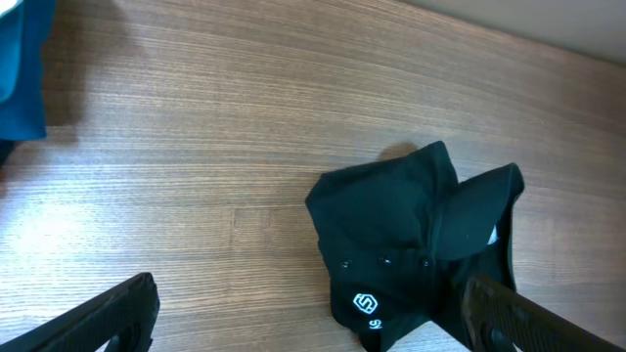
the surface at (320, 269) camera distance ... 34.9 cm
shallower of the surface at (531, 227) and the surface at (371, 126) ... the surface at (371, 126)
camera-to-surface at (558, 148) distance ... 50.5 cm
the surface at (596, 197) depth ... 52.6 cm
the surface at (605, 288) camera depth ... 51.0 cm
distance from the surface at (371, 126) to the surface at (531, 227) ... 29.8 cm
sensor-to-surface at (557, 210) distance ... 49.0 cm
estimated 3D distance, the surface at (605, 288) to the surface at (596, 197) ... 14.9 cm
